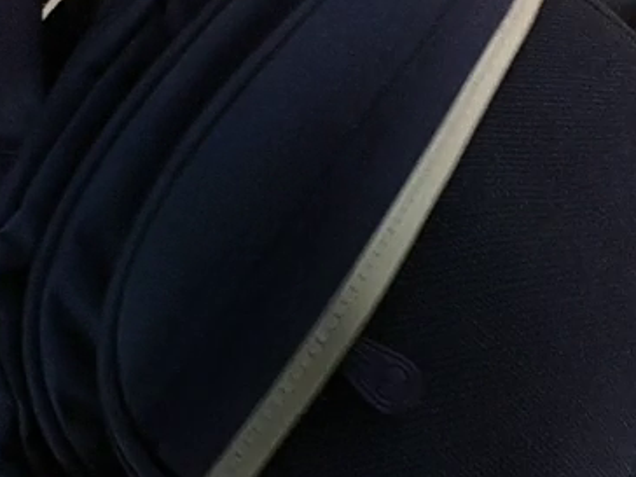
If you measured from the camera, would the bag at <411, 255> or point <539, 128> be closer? The bag at <411, 255> is the nearer one.
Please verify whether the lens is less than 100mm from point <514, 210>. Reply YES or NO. NO
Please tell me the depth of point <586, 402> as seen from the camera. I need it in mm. The camera is 153mm from point <586, 402>.
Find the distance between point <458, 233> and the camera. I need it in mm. 158mm.
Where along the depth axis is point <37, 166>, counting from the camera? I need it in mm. It's about 150mm away.
